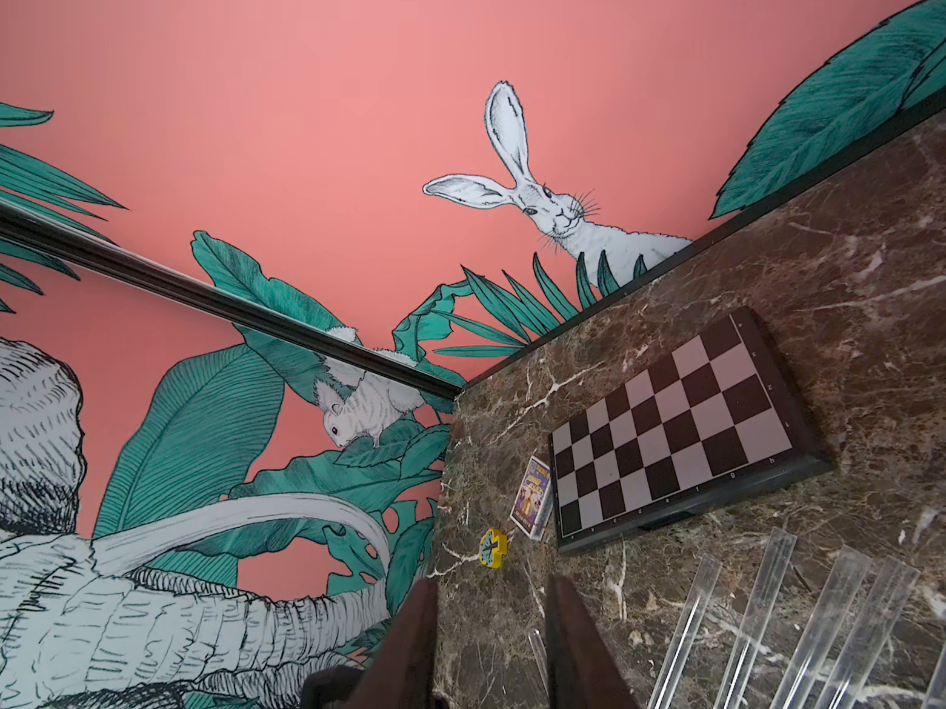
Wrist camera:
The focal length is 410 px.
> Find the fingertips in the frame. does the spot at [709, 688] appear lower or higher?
Lower.
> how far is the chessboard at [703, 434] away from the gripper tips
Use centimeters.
33.2 cm.
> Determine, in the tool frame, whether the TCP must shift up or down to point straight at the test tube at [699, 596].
Down.
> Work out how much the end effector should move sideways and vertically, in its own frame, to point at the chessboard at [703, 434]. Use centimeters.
Right by 19.0 cm, down by 13.5 cm.
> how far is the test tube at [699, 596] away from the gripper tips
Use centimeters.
34.1 cm.
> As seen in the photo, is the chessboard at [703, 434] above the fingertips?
Yes.
